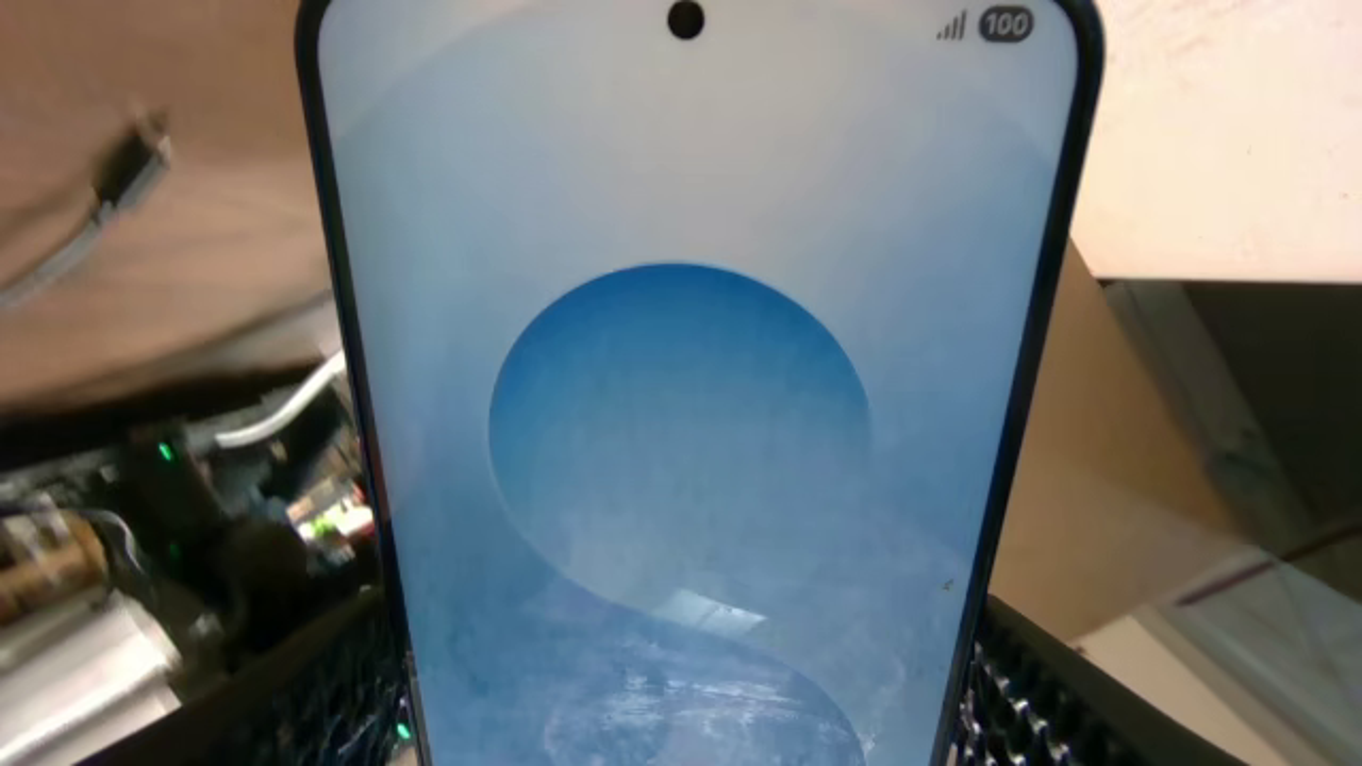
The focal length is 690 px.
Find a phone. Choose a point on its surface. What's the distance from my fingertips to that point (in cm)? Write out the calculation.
Where the fingertips would meet: at (679, 628), depth ≈ 9.5 cm
Phone: at (696, 211), depth ≈ 6.9 cm
Forward = object depth − fingertip depth = 6.9 − 9.5 = -2.6 cm
Right of the fingertips ≈ 0.2 cm
Down from the fingertips ≈ -5.1 cm
Distance = √(forward² + right² + down²) = √((-2.6)² + 0.2² + (-5.1)²) = 5.7 cm
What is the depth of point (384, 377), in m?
0.076
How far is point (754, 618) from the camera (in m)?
0.086
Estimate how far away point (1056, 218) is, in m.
0.067
